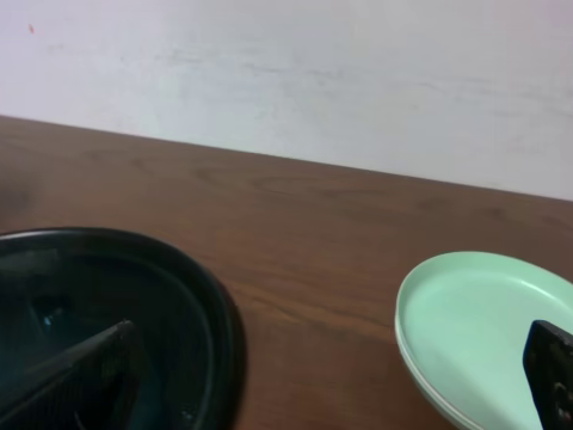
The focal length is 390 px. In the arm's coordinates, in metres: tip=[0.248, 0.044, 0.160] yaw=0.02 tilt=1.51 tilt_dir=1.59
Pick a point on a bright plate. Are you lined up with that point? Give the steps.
Bright plate: pixel (475, 296)
Spot straight below the gripper: below the image
Offset right in the image ≈ 0.138 m
Offset up in the image ≈ 0.206 m
Image right, in the arm's axes = (cos(yaw), sin(yaw)) = (cos(0.02), sin(0.02)) = (1.000, 0.020)
Image up, in the arm's axes = (-sin(yaw), cos(yaw)) = (-0.020, 1.000)
Move = offset right × image right + offset up × image up = 0.138 × (1.000, 0.020) + 0.206 × (-0.020, 1.000) = (0.134, 0.209) m
Goal = tip + move = (0.248, 0.044) + (0.134, 0.209) = (0.382, 0.253) m
Distance to move = √(0.134² + 0.209²) = 0.248 m
Lined up (within 0.02 m)? 0.248 ≥ 0.02, so no
